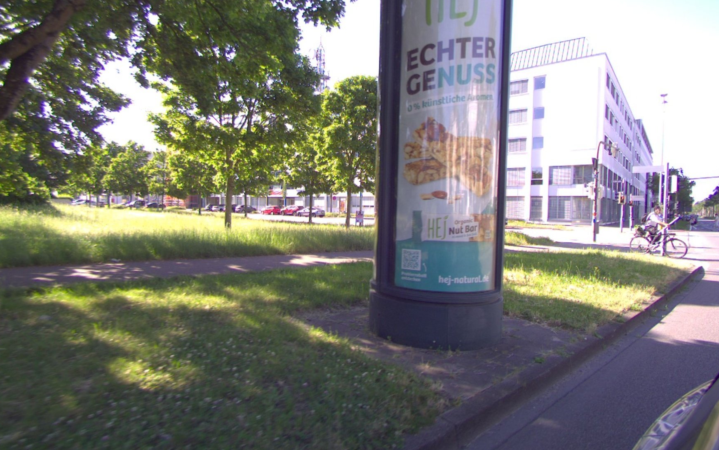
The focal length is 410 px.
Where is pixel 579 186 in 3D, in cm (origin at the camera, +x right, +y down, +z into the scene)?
(2534, -430, 4851)

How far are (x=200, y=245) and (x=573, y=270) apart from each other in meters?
8.46

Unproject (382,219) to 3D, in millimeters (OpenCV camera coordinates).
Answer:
(249, -57, 4452)

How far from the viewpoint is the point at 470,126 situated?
13.6 ft

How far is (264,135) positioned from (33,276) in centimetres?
962

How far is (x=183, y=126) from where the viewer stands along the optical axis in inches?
540

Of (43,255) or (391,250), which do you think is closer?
(391,250)

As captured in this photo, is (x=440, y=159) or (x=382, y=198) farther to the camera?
(x=382, y=198)

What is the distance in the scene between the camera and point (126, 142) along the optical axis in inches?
2107

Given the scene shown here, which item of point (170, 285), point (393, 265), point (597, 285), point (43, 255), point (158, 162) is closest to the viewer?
point (393, 265)

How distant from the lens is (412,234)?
4267 mm

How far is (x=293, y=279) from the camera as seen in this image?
678 cm

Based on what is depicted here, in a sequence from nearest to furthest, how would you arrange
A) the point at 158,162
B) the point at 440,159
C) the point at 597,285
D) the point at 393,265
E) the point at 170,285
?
the point at 440,159, the point at 393,265, the point at 170,285, the point at 597,285, the point at 158,162

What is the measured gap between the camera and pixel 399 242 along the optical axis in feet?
14.3

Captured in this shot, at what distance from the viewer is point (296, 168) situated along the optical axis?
31196 millimetres

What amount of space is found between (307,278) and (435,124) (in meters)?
3.59

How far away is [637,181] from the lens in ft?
267

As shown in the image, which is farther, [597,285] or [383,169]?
[597,285]

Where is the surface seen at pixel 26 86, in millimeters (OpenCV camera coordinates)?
(-3977, -1589, 4682)

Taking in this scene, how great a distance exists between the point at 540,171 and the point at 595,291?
53723 mm

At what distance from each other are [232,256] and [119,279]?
3.28 metres

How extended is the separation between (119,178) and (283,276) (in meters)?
54.7

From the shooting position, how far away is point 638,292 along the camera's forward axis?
710cm
